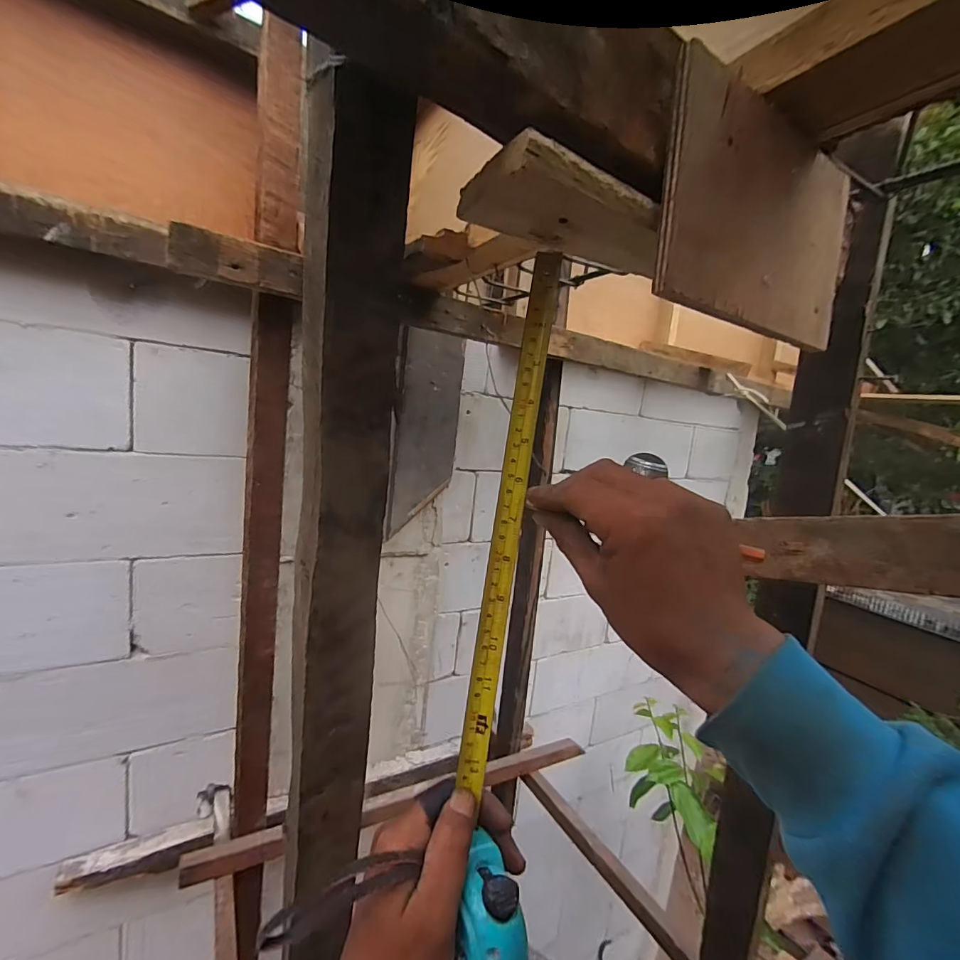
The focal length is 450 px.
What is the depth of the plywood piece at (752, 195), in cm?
29.8
